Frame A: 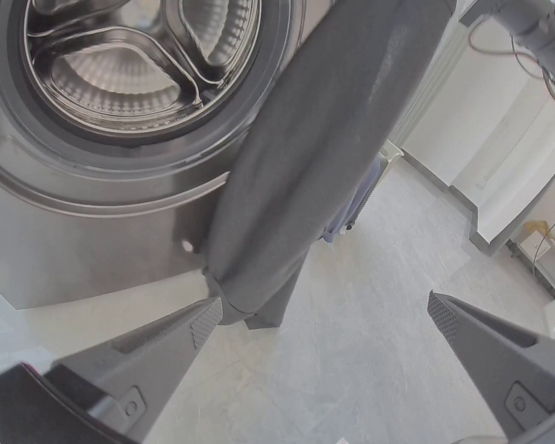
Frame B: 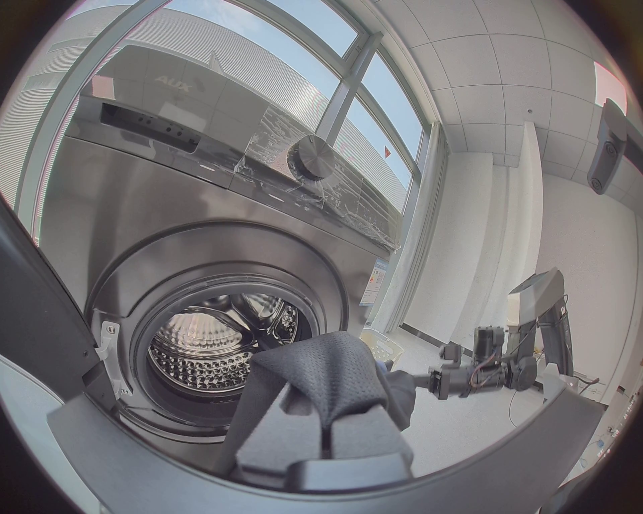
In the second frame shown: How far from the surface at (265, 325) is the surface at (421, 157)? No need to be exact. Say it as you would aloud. Two thousand five hundred fourteen millimetres
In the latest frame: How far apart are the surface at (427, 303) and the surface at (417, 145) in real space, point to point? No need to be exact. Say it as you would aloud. Two thousand ninety-two millimetres
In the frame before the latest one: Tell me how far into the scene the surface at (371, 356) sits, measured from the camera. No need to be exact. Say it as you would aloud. Five hundred fourteen millimetres
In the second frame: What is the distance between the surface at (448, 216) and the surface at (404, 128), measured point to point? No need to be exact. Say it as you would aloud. One thousand three hundred twelve millimetres
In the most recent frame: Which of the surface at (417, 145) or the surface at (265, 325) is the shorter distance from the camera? The surface at (265, 325)
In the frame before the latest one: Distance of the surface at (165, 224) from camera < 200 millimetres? No
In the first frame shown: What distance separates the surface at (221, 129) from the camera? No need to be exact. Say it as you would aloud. Two hundred eighty-one millimetres
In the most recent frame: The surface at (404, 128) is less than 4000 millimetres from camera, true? Yes
